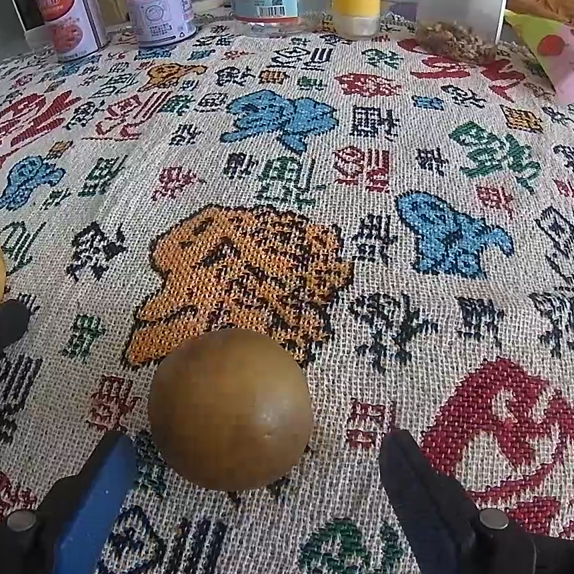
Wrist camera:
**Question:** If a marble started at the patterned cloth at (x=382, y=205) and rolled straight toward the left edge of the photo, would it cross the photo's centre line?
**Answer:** yes

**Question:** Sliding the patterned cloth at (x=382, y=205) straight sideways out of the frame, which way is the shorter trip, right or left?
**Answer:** right

